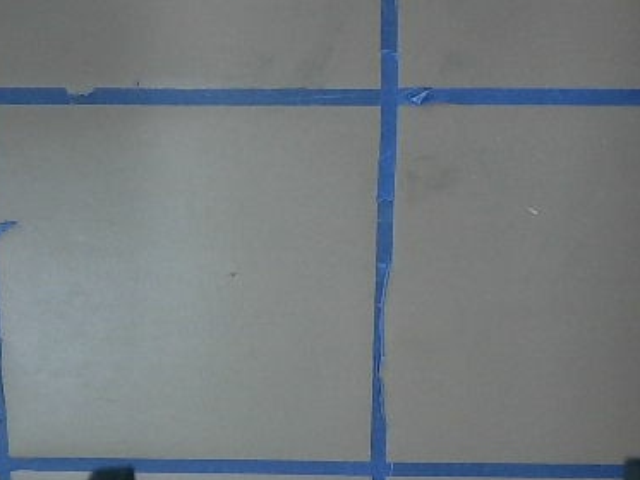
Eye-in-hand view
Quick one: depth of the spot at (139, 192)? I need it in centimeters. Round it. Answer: about 48 centimeters
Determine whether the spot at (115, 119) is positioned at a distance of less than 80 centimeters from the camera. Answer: yes
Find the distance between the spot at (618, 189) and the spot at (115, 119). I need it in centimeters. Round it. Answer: about 30 centimeters
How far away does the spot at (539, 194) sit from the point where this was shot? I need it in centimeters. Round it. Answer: about 47 centimeters
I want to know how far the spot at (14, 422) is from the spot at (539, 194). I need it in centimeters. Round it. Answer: about 36 centimeters
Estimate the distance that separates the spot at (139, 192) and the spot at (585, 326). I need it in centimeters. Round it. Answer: about 28 centimeters
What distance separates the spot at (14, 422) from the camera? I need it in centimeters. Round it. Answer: about 51 centimeters
